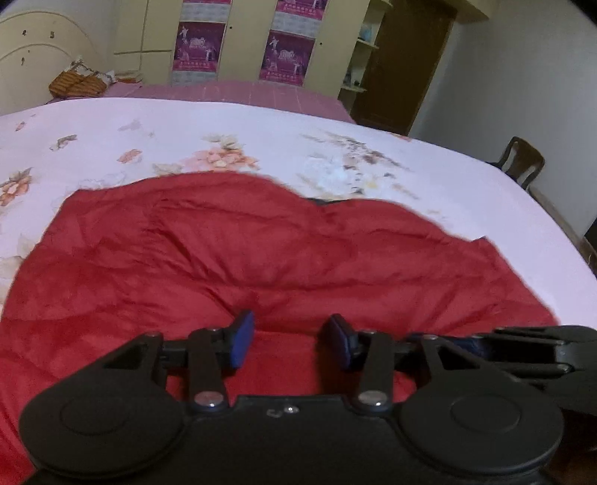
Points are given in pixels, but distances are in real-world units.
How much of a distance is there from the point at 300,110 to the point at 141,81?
1.501m

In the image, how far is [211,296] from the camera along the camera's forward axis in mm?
145

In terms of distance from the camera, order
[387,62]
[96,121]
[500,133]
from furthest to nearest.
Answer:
[387,62]
[500,133]
[96,121]

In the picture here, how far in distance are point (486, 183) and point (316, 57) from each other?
1.955 m

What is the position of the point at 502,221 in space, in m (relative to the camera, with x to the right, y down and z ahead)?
(0.447, -0.059, 0.463)

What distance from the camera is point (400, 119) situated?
2765mm

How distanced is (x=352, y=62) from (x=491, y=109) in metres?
1.408

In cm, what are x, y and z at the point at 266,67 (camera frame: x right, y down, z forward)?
(-20.1, -150.0, 193.9)

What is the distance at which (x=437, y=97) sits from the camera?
94.93 inches

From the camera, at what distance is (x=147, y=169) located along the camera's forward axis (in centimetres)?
29.6

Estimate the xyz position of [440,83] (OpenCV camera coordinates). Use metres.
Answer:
(1.630, -1.807, 2.320)

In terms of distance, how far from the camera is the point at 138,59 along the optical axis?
5.360ft

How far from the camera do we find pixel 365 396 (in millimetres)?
67

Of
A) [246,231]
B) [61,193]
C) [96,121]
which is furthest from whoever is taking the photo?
[96,121]

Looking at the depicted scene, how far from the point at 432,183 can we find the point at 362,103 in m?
2.593

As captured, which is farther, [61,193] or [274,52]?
[274,52]

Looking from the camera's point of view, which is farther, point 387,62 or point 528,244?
point 387,62

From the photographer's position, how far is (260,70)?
1947 mm

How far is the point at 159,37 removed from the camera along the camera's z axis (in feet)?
5.072

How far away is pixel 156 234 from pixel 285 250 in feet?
0.270

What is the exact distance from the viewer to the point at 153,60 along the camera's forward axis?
1.680 meters

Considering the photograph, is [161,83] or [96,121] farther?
[161,83]

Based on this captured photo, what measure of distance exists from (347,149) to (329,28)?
204.5 cm
